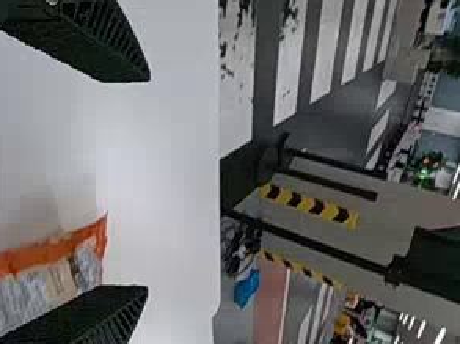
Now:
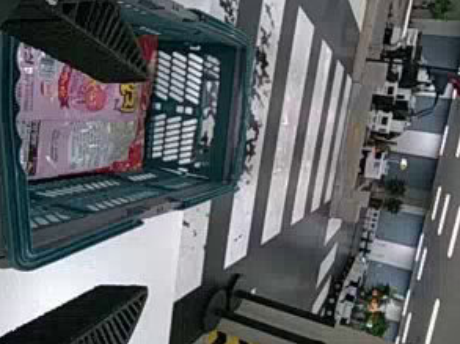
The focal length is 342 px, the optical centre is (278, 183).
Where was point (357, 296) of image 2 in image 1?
[407, 163]
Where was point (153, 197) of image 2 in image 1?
out of view
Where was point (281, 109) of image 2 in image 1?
out of view
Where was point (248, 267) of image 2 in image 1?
[298, 127]
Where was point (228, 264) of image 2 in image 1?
[277, 121]
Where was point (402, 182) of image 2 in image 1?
out of view
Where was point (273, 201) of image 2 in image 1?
[322, 55]
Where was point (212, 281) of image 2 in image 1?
[262, 139]
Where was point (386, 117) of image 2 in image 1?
out of view
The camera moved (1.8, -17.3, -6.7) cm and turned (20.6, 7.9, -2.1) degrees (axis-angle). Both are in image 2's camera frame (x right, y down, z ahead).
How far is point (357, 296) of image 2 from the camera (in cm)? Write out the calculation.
In image 1: (407, 163)
Lens distortion: small
Without the rotation = (407, 163) rotated by (-20.6, -7.9, 2.1) degrees = (358, 292)
Parallax in y = 292 − 296 = -4 px, too small to triangulate
Depth ≈ 1040.0 cm
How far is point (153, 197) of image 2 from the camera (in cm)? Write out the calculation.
In image 1: out of view, so can't triangulate
Depth ≈ 36.4 cm
